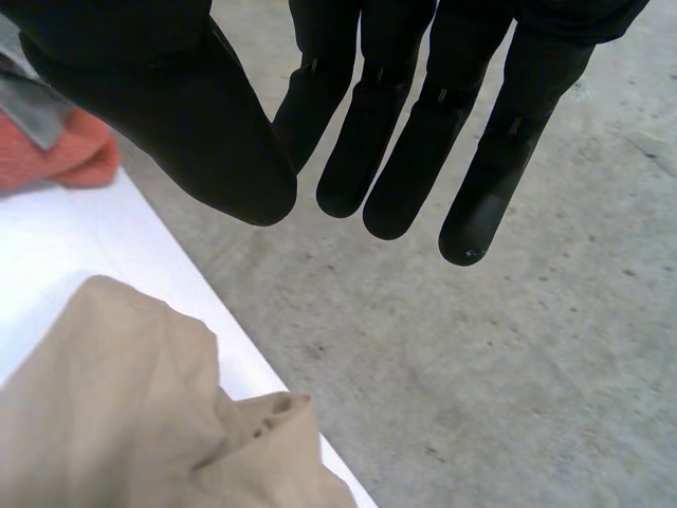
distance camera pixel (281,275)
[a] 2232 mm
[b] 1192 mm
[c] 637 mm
c
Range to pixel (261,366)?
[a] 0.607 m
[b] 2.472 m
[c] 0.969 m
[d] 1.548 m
a
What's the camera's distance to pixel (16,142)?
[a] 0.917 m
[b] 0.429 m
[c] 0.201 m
b
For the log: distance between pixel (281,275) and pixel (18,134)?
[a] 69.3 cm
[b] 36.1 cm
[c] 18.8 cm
b
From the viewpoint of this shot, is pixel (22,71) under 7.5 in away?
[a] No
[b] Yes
a
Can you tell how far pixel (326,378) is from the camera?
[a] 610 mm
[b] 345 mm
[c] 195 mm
a
